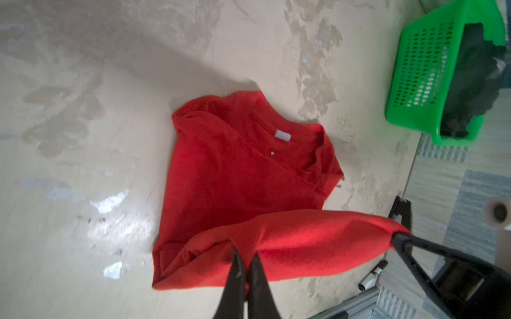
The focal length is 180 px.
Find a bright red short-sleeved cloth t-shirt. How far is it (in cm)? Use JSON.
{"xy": [256, 173], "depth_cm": 24.6}
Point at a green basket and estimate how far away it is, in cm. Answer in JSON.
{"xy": [430, 40], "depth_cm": 32.2}
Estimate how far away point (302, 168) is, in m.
0.288
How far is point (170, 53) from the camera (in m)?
0.174
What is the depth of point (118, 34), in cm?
15.2
